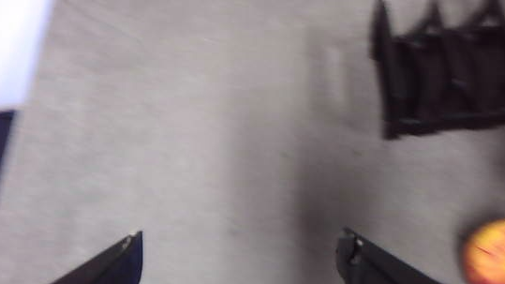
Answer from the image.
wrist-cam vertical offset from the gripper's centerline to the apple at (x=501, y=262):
down by 11.2 centimetres
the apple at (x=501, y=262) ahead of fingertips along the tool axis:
15.4 centimetres
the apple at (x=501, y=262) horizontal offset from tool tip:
right by 19.3 centimetres
